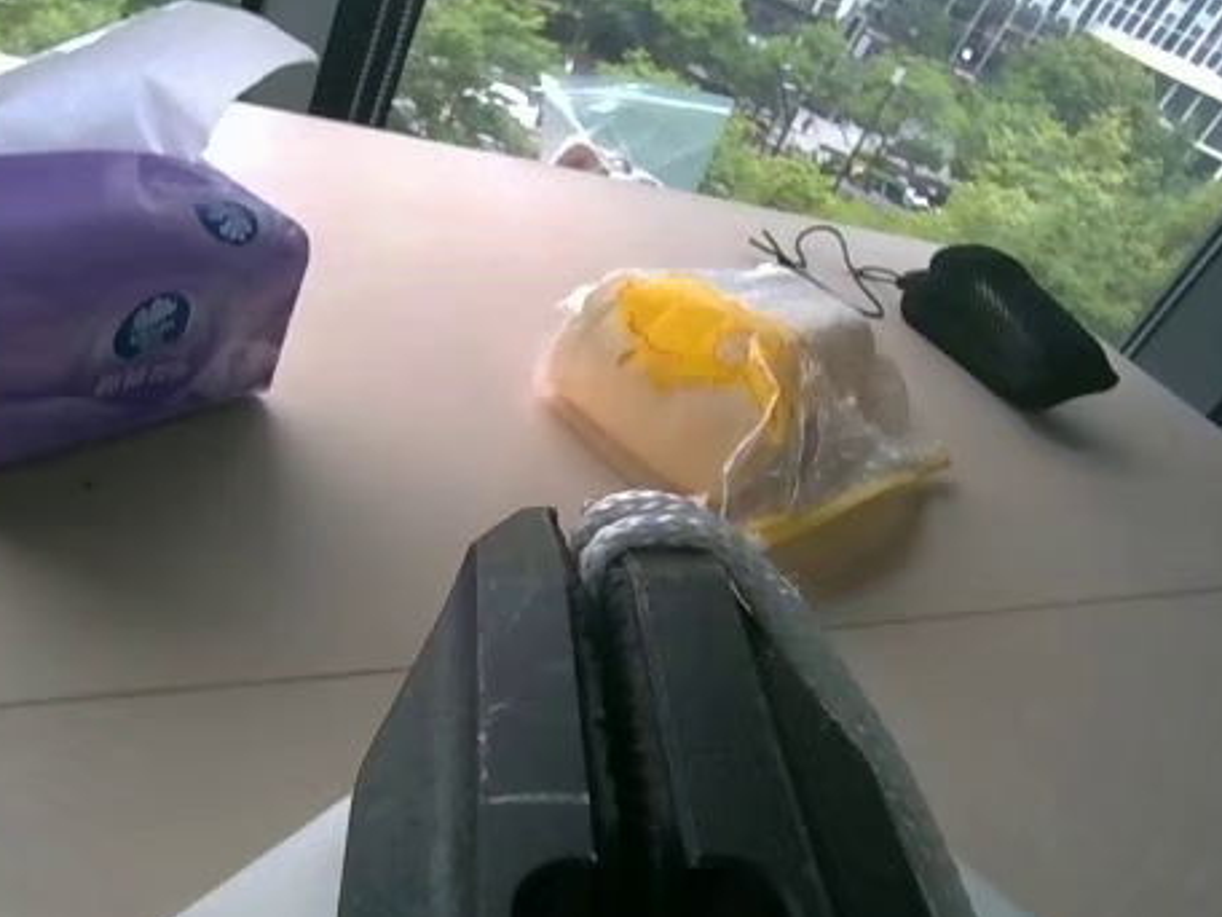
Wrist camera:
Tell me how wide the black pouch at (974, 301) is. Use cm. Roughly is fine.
6 cm.

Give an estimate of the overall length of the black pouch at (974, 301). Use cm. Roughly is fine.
12 cm.

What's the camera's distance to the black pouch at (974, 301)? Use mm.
650 mm.

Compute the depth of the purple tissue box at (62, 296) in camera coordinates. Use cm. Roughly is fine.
26 cm.

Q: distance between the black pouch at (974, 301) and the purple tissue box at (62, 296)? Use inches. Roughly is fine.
22 in.

